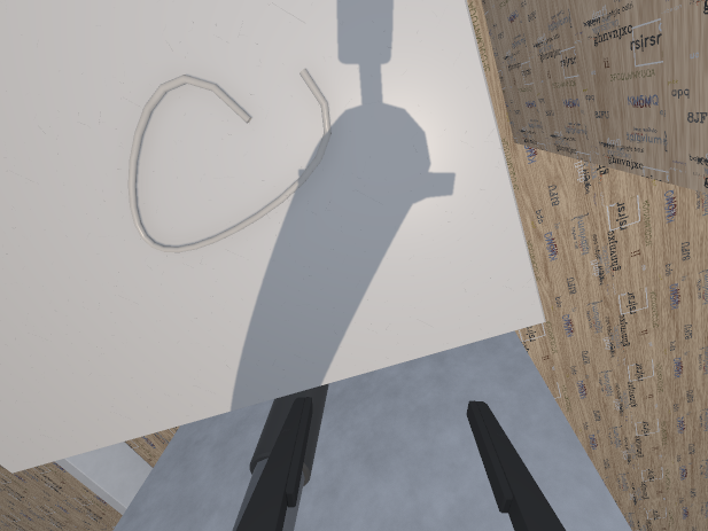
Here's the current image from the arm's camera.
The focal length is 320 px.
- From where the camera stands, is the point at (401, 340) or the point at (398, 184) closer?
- the point at (398, 184)
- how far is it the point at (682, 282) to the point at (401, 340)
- approximately 148.8 cm
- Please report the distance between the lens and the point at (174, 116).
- approximately 28.2 cm
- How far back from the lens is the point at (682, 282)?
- approximately 122.5 cm
